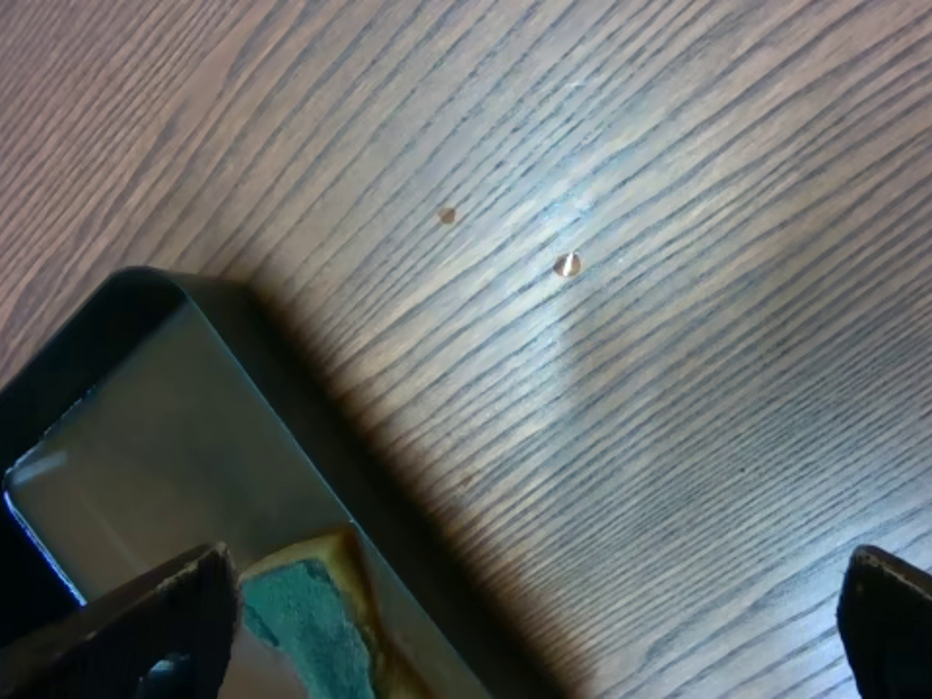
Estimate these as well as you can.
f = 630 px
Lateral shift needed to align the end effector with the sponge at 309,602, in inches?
Probably 4 in to the left.
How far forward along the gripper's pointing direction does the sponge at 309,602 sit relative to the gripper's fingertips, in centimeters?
Approx. 11 cm.
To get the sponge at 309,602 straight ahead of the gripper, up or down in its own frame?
You'd move down.
